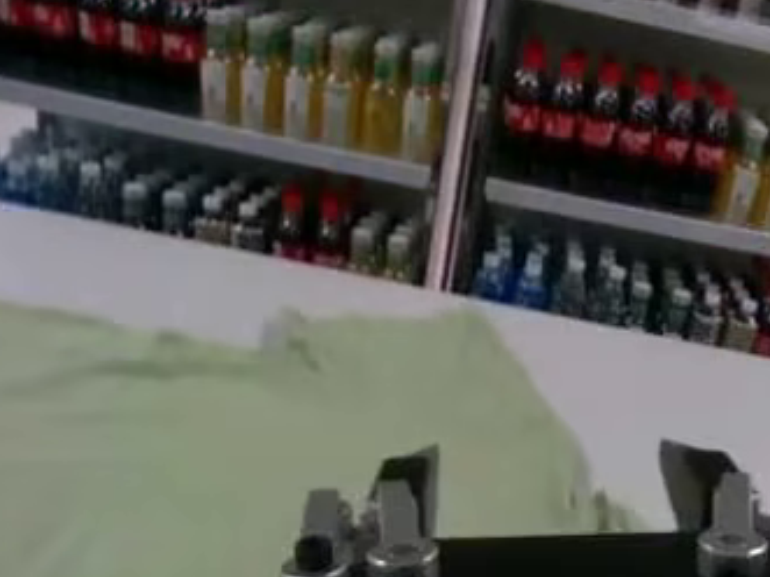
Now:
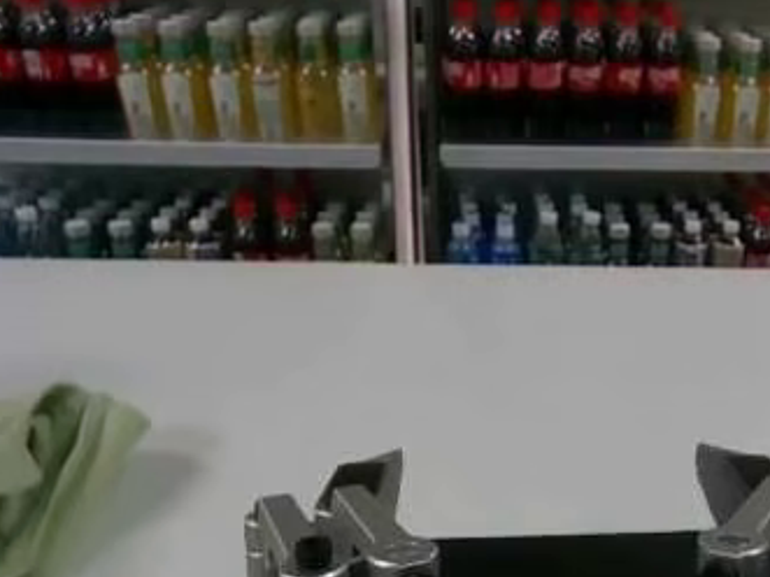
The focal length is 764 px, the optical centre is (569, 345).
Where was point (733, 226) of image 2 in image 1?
[751, 306]
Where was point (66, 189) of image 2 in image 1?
[131, 153]
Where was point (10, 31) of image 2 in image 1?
[113, 2]
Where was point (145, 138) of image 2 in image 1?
[214, 121]
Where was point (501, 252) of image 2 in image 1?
[526, 289]
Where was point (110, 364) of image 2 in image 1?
[160, 332]
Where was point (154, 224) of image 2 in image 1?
[206, 201]
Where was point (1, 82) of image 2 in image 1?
[95, 47]
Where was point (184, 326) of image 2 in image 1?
[230, 310]
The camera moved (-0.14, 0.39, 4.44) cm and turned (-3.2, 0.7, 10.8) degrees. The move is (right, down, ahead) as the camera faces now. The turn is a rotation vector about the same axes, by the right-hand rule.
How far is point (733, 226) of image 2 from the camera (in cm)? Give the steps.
Match in image 1: (751, 306)
Lens distortion: small
Without the rotation = (751, 306) rotated by (3.2, -0.7, -10.8) degrees = (728, 231)
Shift in x = 728 - 733 = -5 px, too small to triangulate
Depth ≈ 146.5 cm
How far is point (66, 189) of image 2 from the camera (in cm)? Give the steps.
Match in image 1: (131, 153)
Lens distortion: small
Without the rotation = (131, 153) rotated by (3.2, -0.7, -10.8) degrees = (80, 194)
Shift in x = 80 - 66 = 14 px
Pixels from centre = 80 - 569 = -489 px
Depth = (focal length × move right - pixels from centre × move ahead) / shift = (764 × (-0.14) - (-489) × 4.44) / 14 = (-106.96 - (-2171.16)) / 14 = 2064.2 / 14 = 147.4 cm
